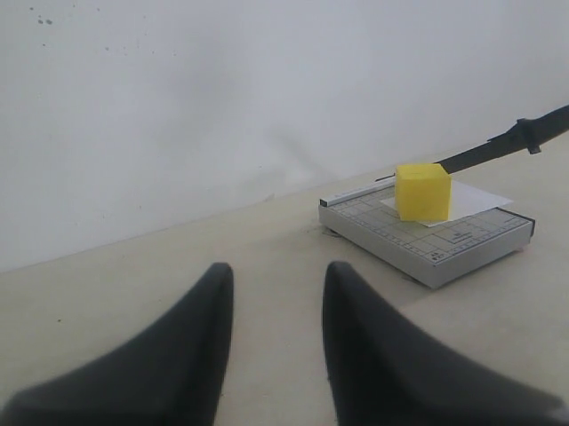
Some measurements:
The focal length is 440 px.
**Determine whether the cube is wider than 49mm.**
Yes

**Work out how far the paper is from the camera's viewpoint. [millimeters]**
635mm

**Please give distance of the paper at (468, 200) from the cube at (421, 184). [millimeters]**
113mm

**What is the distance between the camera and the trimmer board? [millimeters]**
507mm

